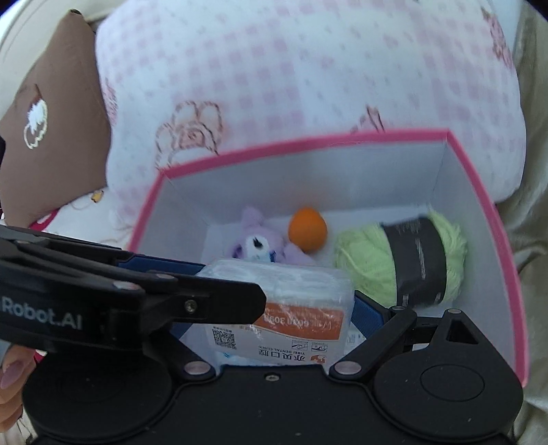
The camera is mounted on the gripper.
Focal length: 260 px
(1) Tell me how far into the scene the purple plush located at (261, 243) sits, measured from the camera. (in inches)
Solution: 9.6 inches.
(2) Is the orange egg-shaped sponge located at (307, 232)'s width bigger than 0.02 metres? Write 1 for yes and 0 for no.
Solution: 1
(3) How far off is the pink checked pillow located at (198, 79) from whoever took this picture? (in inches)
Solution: 9.6 inches.
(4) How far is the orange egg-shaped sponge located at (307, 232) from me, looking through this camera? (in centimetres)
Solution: 24.4 centimetres.
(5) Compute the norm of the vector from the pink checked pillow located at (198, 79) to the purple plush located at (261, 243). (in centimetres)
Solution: 20.1 centimetres.
